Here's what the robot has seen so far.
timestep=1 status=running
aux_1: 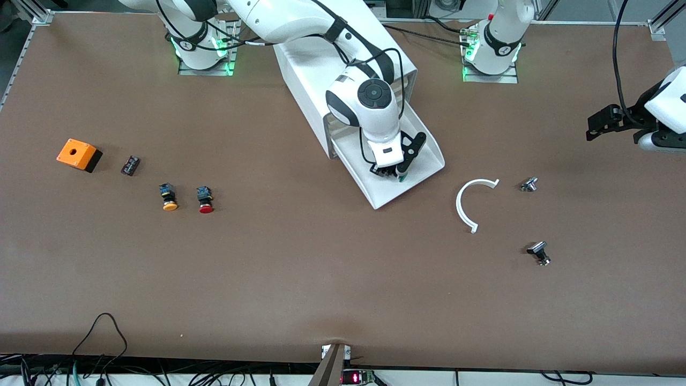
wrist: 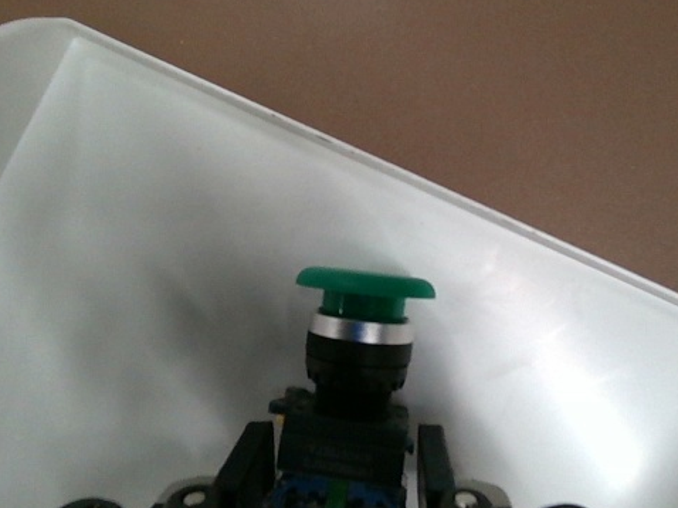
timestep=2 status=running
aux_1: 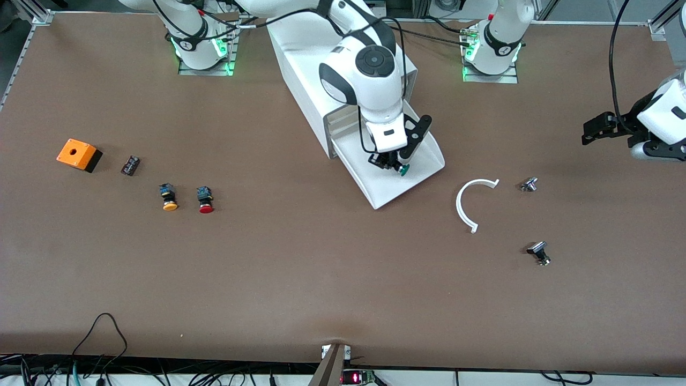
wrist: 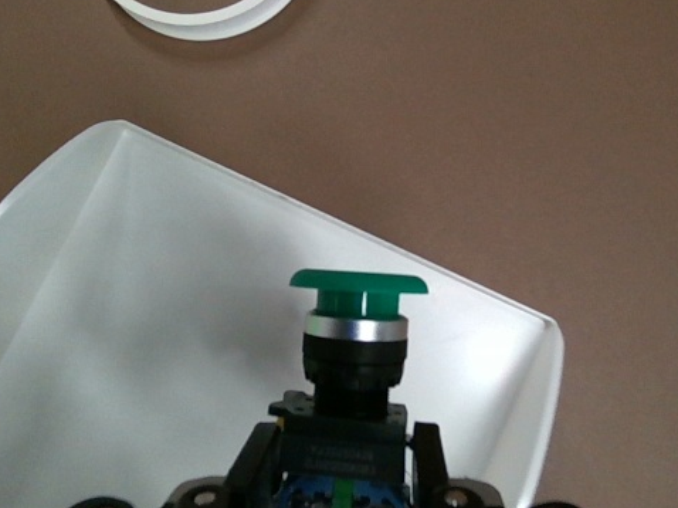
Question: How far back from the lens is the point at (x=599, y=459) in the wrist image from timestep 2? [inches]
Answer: 13.4 in

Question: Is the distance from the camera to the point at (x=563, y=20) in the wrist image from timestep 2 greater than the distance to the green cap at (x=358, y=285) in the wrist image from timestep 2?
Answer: yes

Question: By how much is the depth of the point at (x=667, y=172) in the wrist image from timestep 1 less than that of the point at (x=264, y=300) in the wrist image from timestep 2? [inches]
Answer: 2.5 in

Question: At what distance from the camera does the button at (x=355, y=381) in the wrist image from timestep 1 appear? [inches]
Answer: 5.8 in

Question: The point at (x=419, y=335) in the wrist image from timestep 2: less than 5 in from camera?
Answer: no

